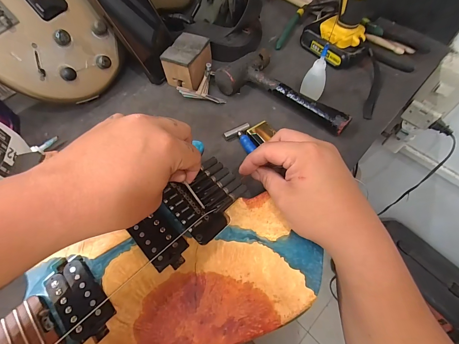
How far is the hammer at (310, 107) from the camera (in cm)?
38.3
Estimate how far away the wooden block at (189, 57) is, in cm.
40.5
